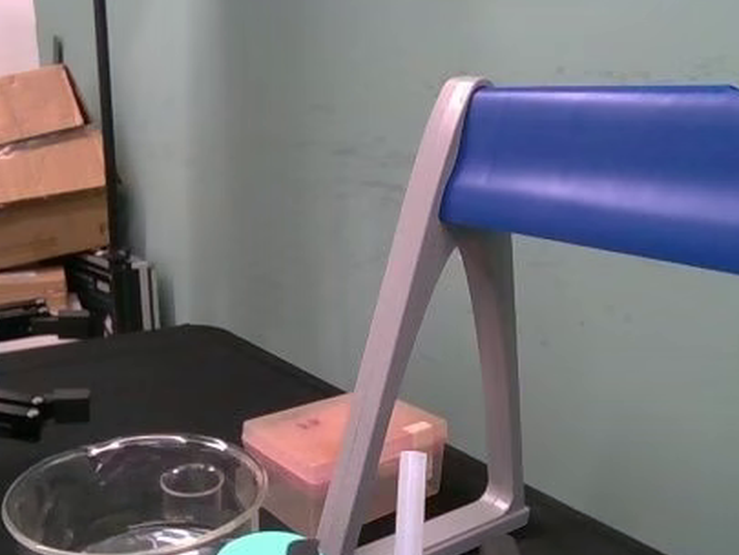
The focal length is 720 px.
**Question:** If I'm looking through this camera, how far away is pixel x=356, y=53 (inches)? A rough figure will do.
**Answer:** Estimated at 42 inches.

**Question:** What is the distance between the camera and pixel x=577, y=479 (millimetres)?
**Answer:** Close to 819 millimetres.

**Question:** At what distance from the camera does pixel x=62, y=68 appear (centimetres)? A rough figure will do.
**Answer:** Close to 180 centimetres.

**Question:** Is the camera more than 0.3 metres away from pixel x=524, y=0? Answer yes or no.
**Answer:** yes

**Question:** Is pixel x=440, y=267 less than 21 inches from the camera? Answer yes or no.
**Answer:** yes

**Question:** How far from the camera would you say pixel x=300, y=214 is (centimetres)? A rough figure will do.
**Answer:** I'd say 123 centimetres.

